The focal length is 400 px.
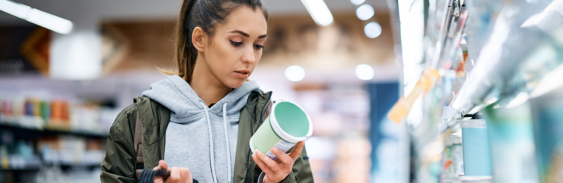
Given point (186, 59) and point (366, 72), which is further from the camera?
point (366, 72)

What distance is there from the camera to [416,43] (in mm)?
3449

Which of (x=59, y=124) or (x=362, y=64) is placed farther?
(x=362, y=64)

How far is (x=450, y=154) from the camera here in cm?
158

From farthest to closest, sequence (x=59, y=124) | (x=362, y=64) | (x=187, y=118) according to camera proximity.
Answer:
(x=362, y=64)
(x=59, y=124)
(x=187, y=118)

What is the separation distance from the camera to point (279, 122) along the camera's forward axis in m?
1.08

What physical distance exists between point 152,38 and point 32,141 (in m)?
2.36

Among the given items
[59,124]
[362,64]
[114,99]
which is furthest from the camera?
[114,99]

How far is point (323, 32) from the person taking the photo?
19.6 feet

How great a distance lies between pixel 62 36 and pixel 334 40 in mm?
4310

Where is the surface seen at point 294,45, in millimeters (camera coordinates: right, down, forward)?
(199, -701, 6023)

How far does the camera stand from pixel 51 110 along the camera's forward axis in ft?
15.4

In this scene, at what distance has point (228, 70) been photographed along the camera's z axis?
1273 mm

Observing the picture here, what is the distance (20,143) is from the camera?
432 cm

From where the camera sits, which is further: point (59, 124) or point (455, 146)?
point (59, 124)

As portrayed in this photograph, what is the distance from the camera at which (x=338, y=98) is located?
6.55 metres

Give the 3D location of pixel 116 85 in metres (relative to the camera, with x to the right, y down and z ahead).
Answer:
(-2.80, -0.11, 6.72)

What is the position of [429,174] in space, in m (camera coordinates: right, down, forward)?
(1.03, 0.58, 2.75)

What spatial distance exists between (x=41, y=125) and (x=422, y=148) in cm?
413

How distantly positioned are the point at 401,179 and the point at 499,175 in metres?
4.55

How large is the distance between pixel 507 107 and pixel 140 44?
6210 mm

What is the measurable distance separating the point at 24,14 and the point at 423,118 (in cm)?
564

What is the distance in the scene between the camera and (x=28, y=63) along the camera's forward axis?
6277mm
